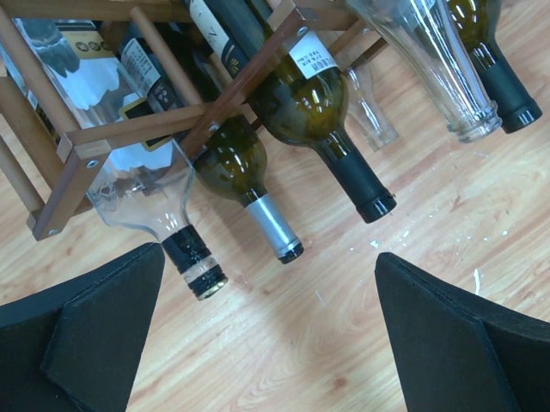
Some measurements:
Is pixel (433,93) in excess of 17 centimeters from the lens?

yes

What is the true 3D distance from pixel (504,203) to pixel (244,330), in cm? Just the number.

35.8

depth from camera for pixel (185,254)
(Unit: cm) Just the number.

28.1

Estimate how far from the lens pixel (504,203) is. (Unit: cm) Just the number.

46.5

